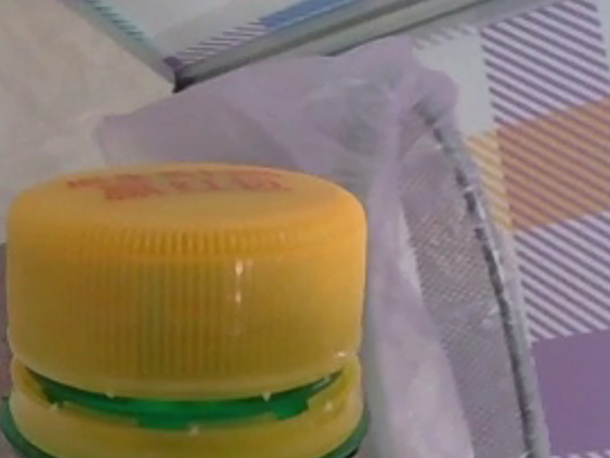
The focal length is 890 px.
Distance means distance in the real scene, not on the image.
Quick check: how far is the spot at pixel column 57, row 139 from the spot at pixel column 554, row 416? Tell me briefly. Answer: I'd say 416 mm.
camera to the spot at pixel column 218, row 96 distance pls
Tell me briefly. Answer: Close to 273 mm.
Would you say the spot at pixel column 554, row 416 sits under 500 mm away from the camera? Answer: no
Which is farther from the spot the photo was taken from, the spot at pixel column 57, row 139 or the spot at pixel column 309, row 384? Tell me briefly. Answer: It would be the spot at pixel column 57, row 139.
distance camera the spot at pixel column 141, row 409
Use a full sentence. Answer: The spot at pixel column 141, row 409 sits about 69 mm away.
